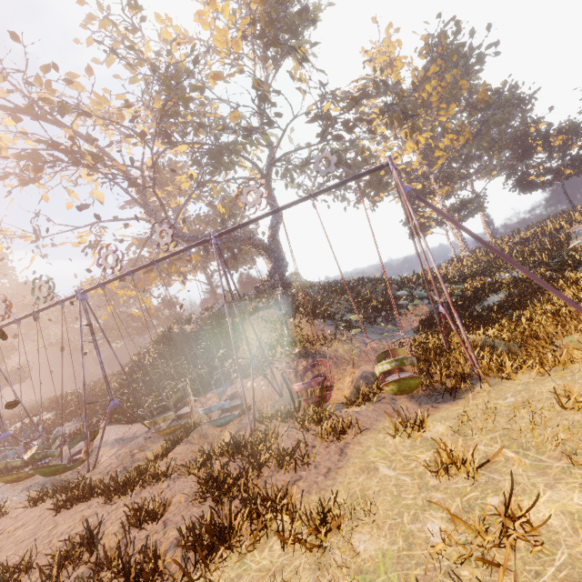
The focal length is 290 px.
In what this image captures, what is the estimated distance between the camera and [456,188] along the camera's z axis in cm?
3944

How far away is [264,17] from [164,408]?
98.3ft

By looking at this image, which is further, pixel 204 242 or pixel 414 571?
pixel 204 242

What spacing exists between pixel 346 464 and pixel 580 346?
19.2ft

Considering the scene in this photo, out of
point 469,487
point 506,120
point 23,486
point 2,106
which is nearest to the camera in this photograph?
point 469,487

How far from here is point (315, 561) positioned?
3559 millimetres

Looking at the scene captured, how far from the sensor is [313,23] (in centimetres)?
2542

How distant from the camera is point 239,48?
23953 mm

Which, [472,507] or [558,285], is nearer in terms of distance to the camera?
[472,507]

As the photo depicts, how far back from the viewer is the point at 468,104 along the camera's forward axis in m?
31.2

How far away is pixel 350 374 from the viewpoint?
12.4 metres

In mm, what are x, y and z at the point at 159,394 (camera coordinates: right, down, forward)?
(-7775, 6107, 17219)

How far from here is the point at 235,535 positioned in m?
4.45

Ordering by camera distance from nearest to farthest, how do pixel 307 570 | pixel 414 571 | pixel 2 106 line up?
pixel 414 571
pixel 307 570
pixel 2 106

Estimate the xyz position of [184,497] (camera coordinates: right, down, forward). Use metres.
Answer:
(-2.20, 4.26, 5.99)

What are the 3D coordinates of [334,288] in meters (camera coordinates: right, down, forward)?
(3.05, -0.16, 20.52)

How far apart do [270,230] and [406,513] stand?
76.8 ft

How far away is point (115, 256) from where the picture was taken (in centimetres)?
1078

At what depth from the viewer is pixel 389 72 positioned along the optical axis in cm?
3431

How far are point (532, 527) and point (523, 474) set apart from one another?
968 millimetres

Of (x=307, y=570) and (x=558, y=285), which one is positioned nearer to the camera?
(x=307, y=570)

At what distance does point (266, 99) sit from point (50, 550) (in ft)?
73.4

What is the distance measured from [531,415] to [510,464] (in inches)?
49.0
